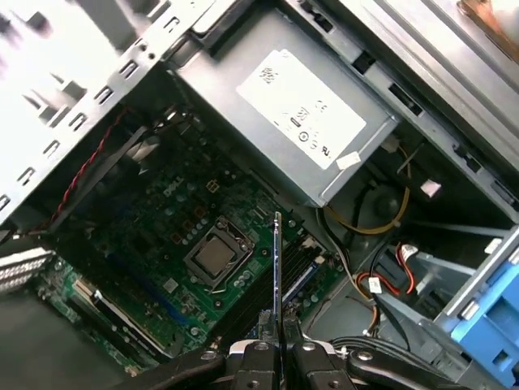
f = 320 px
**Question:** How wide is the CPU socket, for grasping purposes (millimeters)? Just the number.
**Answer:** 66

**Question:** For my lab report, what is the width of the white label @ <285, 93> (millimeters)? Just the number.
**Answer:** 43

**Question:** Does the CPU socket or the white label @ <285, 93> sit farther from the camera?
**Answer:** CPU socket

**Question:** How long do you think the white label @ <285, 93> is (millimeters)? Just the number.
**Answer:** 78

